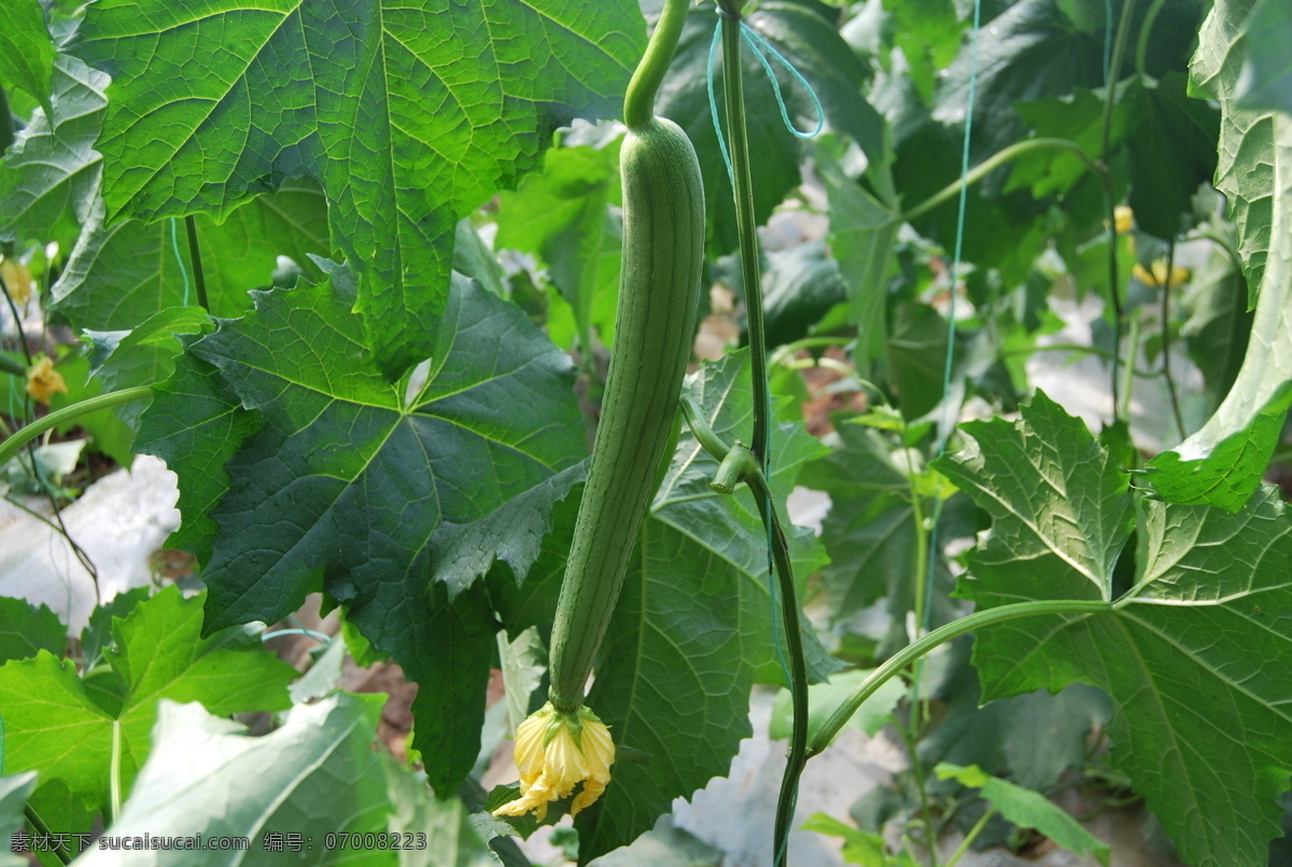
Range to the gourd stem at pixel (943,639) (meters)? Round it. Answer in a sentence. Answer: The depth of the gourd stem at pixel (943,639) is 0.72 meters.
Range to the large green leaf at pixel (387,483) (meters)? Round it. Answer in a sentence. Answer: The depth of the large green leaf at pixel (387,483) is 0.80 meters.
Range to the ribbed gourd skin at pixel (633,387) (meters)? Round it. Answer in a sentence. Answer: The depth of the ribbed gourd skin at pixel (633,387) is 0.63 meters.
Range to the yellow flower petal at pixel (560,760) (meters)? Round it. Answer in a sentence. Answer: The depth of the yellow flower petal at pixel (560,760) is 0.66 meters.
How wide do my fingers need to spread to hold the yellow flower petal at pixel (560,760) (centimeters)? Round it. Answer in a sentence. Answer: The yellow flower petal at pixel (560,760) is roughly 5 centimeters across.
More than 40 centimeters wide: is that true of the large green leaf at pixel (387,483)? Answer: no
